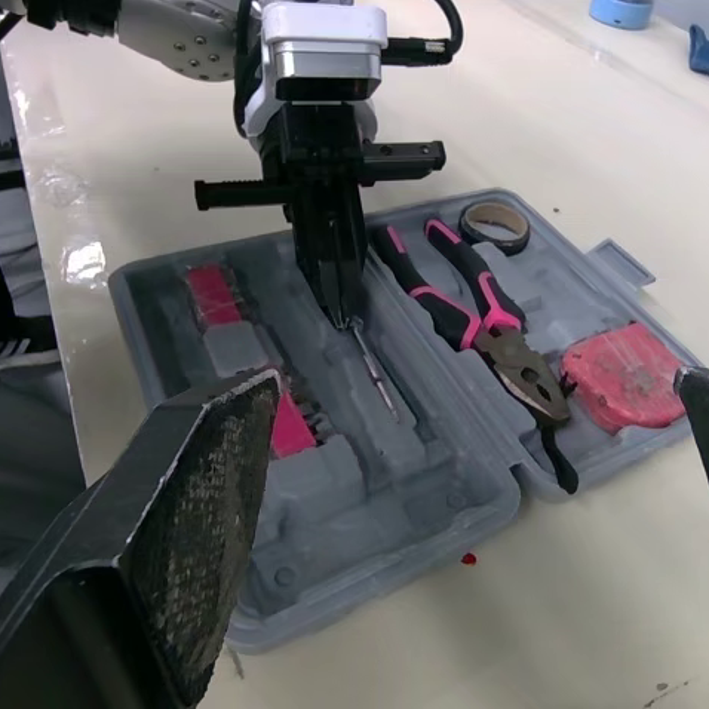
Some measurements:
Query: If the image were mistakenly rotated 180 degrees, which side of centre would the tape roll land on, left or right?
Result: Left
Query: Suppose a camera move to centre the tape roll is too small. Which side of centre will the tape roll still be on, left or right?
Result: Right
